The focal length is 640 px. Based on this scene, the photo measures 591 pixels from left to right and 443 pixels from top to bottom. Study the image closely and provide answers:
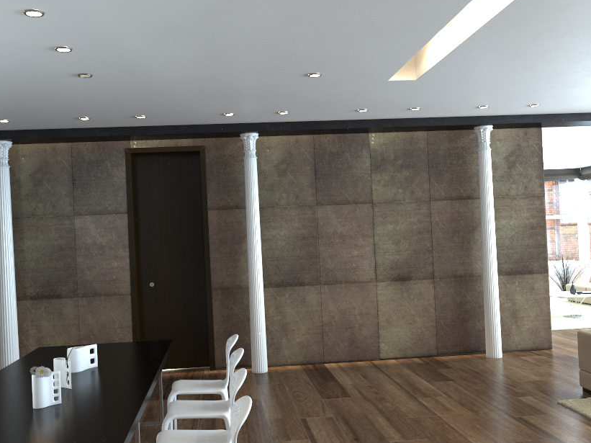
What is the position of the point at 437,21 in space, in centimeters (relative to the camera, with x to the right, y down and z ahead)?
(93, -132, 427)

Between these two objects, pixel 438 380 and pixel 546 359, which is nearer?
pixel 438 380

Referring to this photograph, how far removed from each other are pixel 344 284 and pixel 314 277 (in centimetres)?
40

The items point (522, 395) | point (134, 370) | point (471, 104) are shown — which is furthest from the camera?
point (471, 104)

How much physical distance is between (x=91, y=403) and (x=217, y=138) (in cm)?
490

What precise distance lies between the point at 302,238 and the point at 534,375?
3091 millimetres

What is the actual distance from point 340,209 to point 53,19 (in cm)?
488

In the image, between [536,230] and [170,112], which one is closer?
[170,112]

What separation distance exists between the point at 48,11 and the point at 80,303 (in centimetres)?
475

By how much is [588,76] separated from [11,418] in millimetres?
5638

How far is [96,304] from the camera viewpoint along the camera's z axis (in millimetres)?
7741

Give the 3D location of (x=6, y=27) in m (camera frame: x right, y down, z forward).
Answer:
(-1.79, -1.20, 3.93)

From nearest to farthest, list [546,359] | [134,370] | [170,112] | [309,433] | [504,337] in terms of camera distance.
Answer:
[134,370] → [309,433] → [170,112] → [546,359] → [504,337]

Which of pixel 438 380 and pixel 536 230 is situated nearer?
pixel 438 380

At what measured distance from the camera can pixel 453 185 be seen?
27.3 ft

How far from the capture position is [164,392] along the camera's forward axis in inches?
268

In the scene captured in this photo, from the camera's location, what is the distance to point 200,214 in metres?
8.16

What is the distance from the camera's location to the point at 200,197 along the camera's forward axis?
8.17 meters

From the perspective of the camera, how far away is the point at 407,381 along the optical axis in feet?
22.7

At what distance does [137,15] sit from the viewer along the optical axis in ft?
12.6

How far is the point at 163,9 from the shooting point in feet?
12.4

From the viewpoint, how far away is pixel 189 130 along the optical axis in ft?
24.7

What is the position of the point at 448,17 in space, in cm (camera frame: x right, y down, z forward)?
(99, -132, 421)
